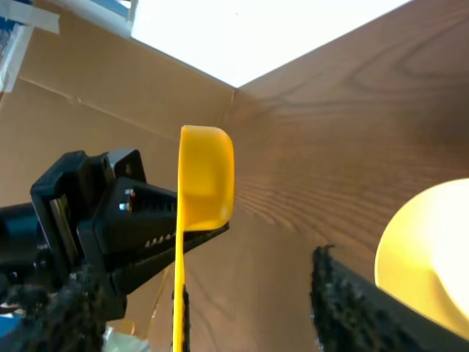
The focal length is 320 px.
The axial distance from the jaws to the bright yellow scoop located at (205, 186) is 7.3cm.
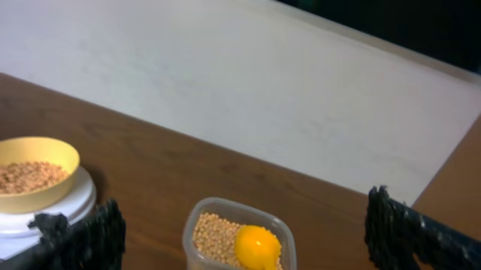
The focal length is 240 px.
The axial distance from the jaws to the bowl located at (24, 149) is 23.8cm.
